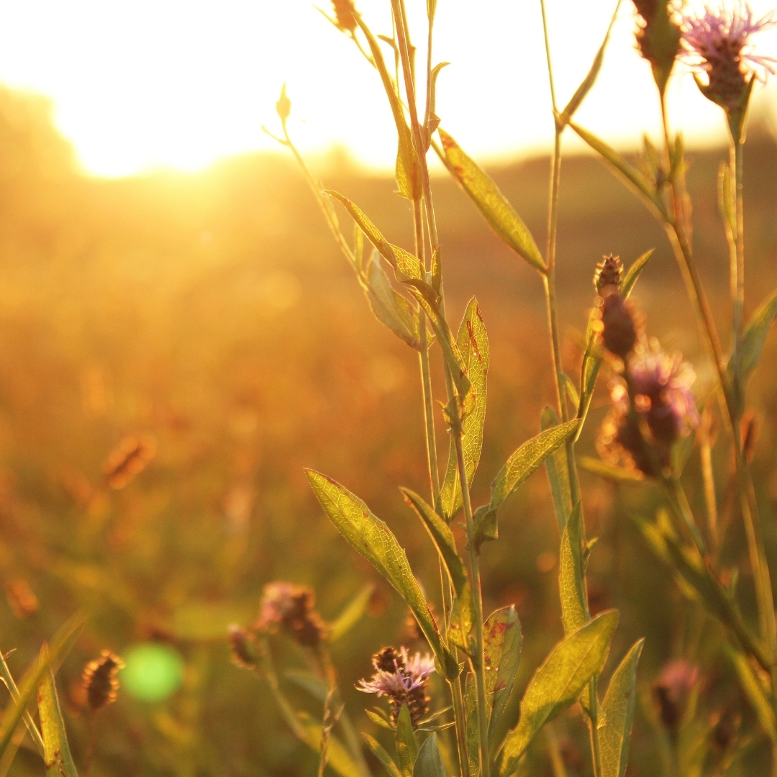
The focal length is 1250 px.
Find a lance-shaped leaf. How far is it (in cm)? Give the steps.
Position in the image: (477, 410)
Edges: (449, 522), (477, 301)
Size in pixels = √((477 - 449)² + (522 - 301)²) = 223 px
Physical size ≈ 5.7 cm
Depth = focal length · physical size / size in pixels = 1250 · 5.7 / 223 = 32.0 cm
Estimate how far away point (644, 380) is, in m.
0.348
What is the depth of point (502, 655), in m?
0.340
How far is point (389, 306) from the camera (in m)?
0.320
